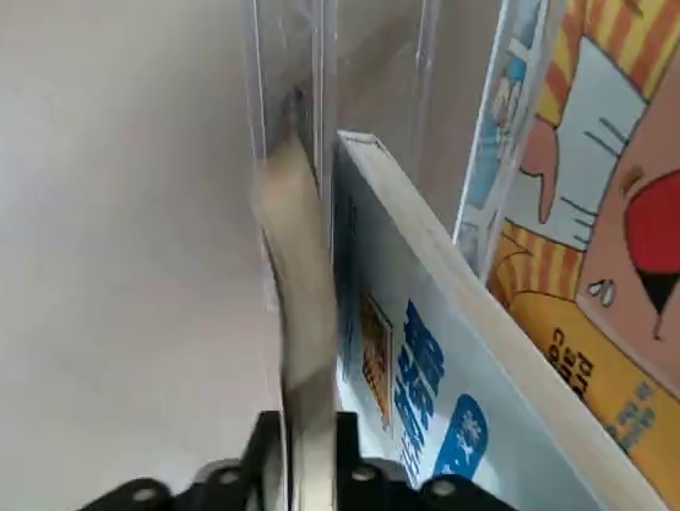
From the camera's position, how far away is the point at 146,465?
599 mm

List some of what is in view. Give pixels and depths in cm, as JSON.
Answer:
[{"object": "pale book", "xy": [435, 374], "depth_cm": 15.4}]

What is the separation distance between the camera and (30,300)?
42.9cm

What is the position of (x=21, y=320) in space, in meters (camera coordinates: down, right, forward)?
(0.062, -0.303, 0.445)

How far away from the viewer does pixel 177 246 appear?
386mm

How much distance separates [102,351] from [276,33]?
35.2 centimetres

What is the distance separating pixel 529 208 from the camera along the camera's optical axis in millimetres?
130

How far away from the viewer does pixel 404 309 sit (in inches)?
6.72

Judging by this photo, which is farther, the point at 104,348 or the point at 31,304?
the point at 104,348

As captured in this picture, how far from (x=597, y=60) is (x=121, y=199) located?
339mm

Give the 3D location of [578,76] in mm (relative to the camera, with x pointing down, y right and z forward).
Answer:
(-41, 55, 110)

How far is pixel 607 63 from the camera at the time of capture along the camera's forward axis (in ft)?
0.33

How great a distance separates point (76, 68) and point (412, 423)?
296mm

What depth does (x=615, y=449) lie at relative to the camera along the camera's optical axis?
0.326 feet

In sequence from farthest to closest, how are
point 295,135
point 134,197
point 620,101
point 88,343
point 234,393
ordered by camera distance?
point 234,393
point 88,343
point 134,197
point 295,135
point 620,101

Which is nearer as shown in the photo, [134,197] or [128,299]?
[134,197]

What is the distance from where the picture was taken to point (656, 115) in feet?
0.30

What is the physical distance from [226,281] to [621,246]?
347mm
